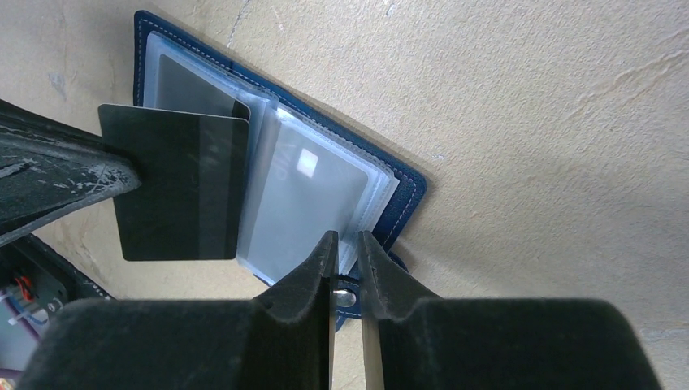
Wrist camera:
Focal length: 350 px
Operator: The dark card at 185,148, relative to the gripper: left side or right side?
Robot: From the hand's current position, the dark card at 185,148 is to the left.
Operator: Would moving the gripper 0.073 metres in its pointing direction leave it still before the dark card at 185,148?
Robot: no
